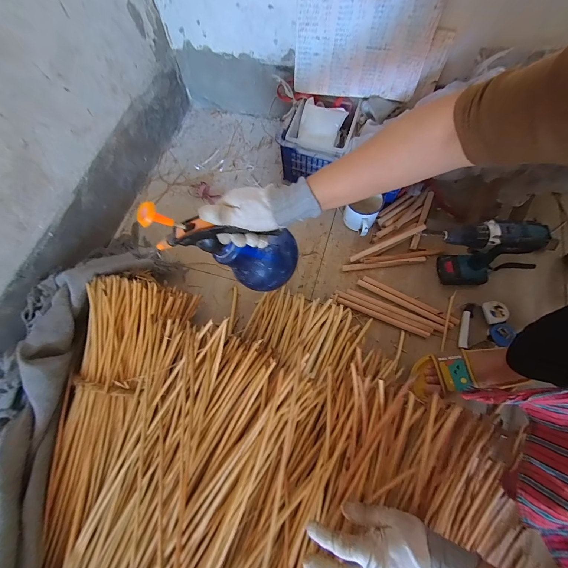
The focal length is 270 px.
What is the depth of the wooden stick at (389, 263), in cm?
71.9
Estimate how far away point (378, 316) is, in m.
0.663
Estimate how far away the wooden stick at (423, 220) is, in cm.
73.4
